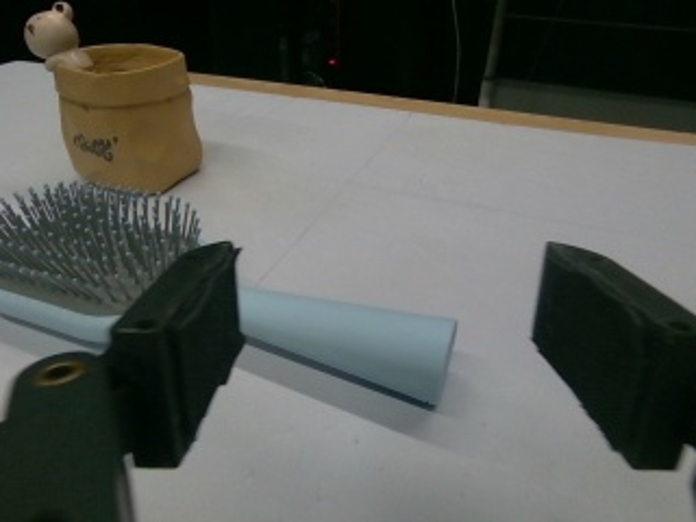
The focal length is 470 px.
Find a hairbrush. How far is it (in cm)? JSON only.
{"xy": [349, 338], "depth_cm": 16.9}
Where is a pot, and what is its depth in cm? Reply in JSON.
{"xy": [125, 114], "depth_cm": 27.0}
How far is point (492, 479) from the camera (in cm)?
14.8
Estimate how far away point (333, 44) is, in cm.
186.3
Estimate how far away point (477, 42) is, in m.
1.54
